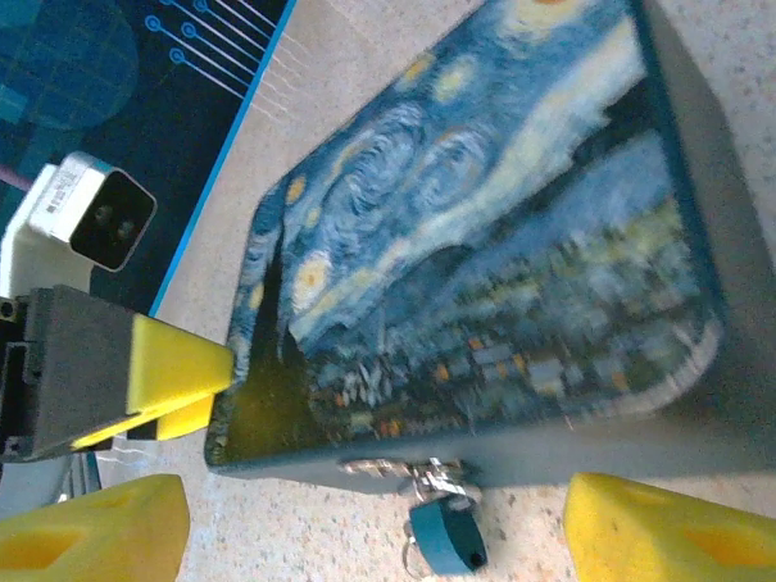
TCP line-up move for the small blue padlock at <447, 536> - Right 2.3 centimeters; down 5.7 centimeters
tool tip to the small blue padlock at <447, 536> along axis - 3.9 centimeters
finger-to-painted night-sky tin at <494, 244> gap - 5.8 centimeters
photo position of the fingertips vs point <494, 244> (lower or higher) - Lower
